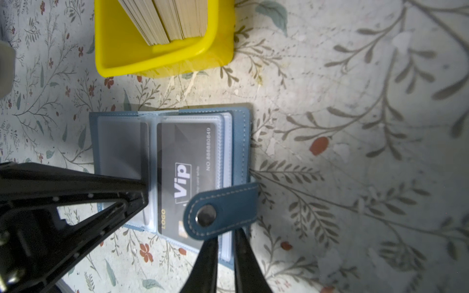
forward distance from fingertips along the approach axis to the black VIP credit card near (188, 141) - 38 mm
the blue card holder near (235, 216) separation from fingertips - 21 mm
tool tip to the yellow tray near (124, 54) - 138 mm
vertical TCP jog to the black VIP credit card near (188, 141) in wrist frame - 39 mm up
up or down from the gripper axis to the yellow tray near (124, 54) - up
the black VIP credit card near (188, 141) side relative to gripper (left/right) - left
